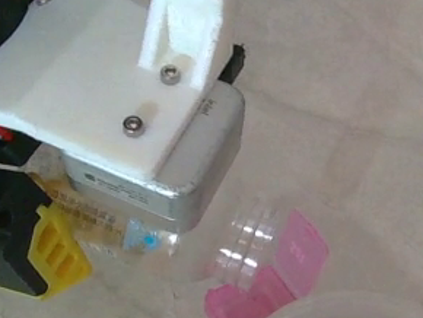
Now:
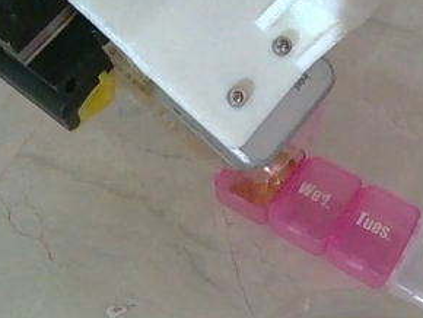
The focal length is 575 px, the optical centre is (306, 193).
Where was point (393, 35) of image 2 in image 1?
[325, 126]
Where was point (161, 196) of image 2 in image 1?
[114, 272]
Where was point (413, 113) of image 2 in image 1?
[342, 195]
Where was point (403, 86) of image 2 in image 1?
[333, 171]
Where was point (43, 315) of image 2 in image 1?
out of view
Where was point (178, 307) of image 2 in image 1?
out of view
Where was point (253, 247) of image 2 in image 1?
out of view
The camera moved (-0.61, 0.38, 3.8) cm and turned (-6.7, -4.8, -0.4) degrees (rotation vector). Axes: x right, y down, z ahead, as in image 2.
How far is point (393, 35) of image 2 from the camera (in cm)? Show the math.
Same point in image 1: (325, 126)
Lens distortion: small
Without the rotation = (325, 126) rotated by (6.7, 4.8, 0.4) degrees = (375, 56)
Shift in y = 56 - 35 = 21 px
Pixels from centre = 56 - 193 = -137 px
Depth = (focal length * move down - pixels from centre * move ahead) / shift = (575 * 0.38 - (-137) * 3.8) / 21 = (218.5 - (-520.6)) / 21 = 739.1 / 21 = 35.2 cm
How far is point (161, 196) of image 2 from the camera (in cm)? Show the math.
Same point in image 1: (114, 272)
Lens distortion: small
Without the rotation = (114, 272) rotated by (6.7, 4.8, 0.4) degrees = (167, 202)
Shift in x = 167 - 161 = 6 px, too small to triangulate
Estimated depth ~ 26.3 cm
